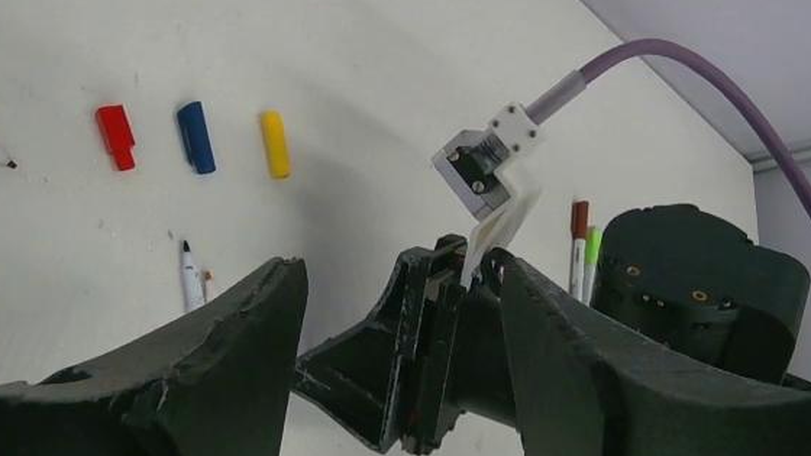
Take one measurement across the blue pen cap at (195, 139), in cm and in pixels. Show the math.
Real size: about 4.1 cm
Edge pixels: (188, 104), (203, 173)
Size in pixels = sqrt((203 - 188)^2 + (173 - 104)^2) = 71 px
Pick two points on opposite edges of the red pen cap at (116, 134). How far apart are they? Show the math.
Real size: about 3.4 cm
Edge pixels: (108, 106), (128, 170)
Size in pixels = sqrt((128 - 108)^2 + (170 - 106)^2) = 67 px
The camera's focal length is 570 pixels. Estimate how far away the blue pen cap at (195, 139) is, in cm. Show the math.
Depth = focal length * real size / size in pixels = 570 * 4.1 / 71 = 32.9 cm
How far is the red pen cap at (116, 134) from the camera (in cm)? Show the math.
Depth = focal length * real size / size in pixels = 570 * 3.4 / 67 = 28.9 cm
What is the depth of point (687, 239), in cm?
20.4
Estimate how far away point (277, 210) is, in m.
0.36
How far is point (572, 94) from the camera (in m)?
0.24
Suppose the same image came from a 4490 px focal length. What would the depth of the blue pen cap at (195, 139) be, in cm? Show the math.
Depth = focal length * real size / size in pixels = 4490 * 4.1 / 71 = 259.3 cm
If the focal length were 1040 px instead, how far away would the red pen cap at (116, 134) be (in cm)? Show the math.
Depth = focal length * real size / size in pixels = 1040 * 3.4 / 67 = 52.8 cm
